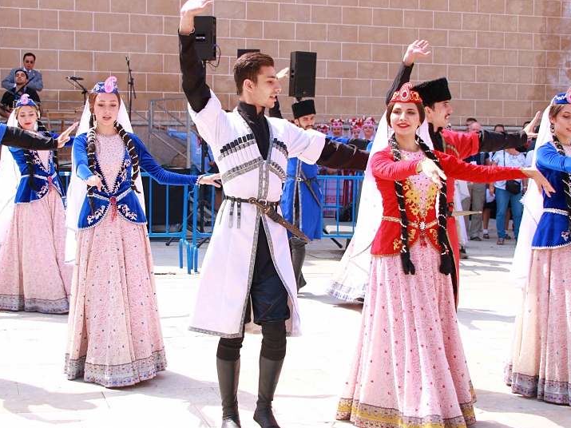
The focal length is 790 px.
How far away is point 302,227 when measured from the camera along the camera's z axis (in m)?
8.23

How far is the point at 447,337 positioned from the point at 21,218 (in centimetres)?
439

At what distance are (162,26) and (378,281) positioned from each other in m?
11.7

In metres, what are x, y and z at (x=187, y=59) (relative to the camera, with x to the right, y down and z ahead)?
(-0.44, -0.69, 3.52)

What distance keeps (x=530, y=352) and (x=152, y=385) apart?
89.6 inches

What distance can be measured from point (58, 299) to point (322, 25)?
32.8 feet

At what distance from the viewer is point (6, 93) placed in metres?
12.8

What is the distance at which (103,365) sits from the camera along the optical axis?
4.77 m

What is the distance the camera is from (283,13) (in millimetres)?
15211

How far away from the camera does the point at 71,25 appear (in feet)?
46.5

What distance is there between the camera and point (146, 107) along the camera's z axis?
583 inches

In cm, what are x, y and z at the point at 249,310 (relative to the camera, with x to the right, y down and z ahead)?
(-17, 47, 384)

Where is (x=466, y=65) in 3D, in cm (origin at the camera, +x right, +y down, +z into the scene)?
(372, -304, 1627)

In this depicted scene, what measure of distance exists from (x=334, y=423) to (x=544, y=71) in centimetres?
1423

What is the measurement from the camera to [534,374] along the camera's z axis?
4678mm

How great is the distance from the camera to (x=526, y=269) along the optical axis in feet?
16.0

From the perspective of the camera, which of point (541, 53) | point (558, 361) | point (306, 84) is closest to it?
point (558, 361)

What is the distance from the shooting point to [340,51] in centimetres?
1566

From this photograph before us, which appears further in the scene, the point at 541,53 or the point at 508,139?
the point at 541,53

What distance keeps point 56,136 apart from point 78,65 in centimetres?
930

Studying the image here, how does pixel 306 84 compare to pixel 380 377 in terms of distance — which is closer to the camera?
pixel 380 377

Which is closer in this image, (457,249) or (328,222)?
(457,249)

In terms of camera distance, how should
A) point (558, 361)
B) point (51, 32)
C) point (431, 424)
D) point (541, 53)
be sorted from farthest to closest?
point (541, 53), point (51, 32), point (558, 361), point (431, 424)
